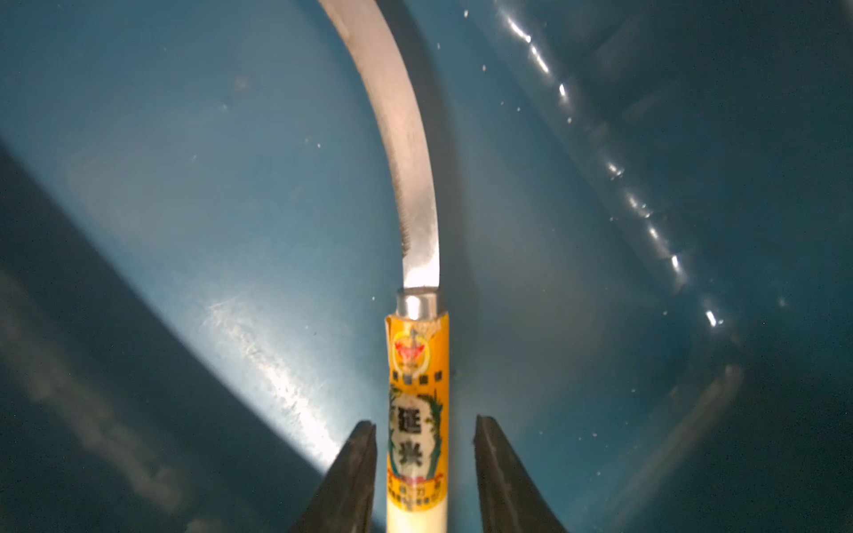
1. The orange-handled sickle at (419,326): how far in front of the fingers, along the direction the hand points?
2.0 cm more.
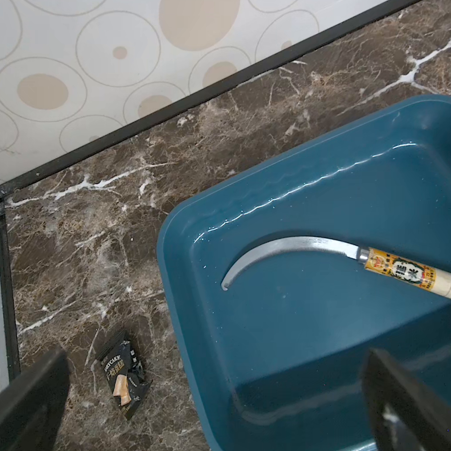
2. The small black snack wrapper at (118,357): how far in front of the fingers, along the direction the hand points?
16.9 cm more.
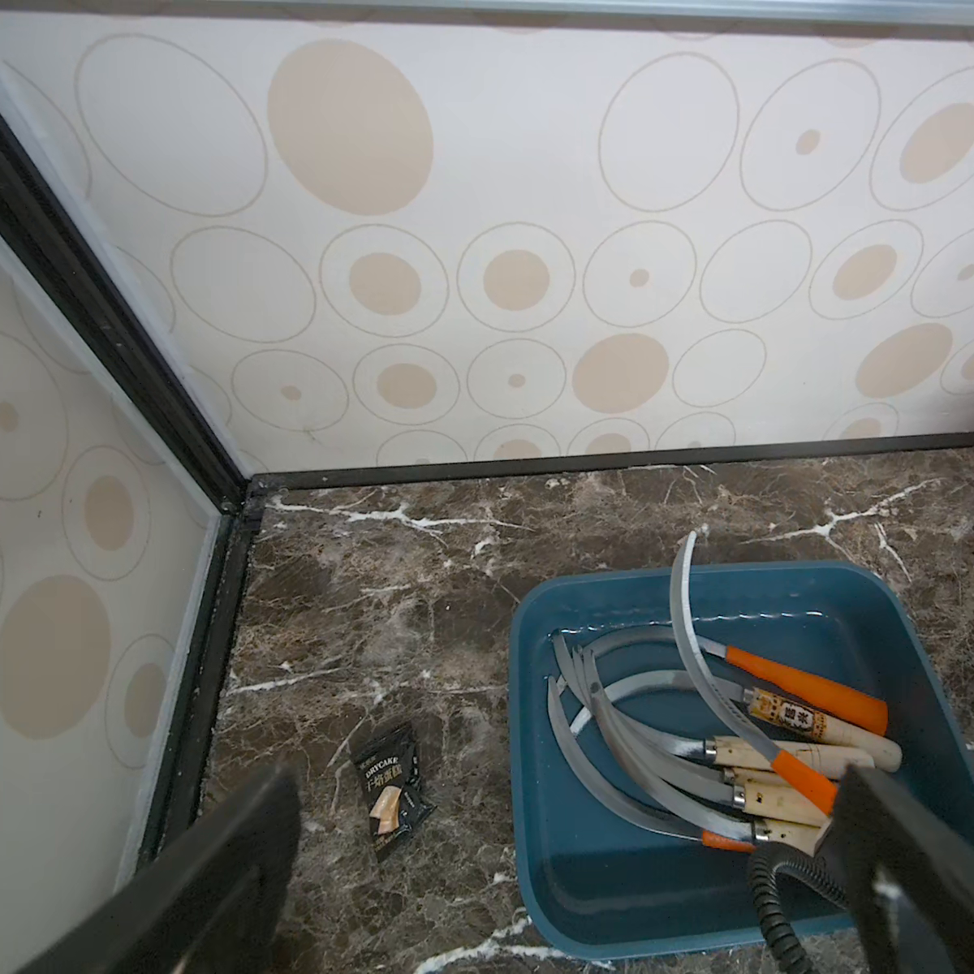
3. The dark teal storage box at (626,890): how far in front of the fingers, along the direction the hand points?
17.5 cm more.
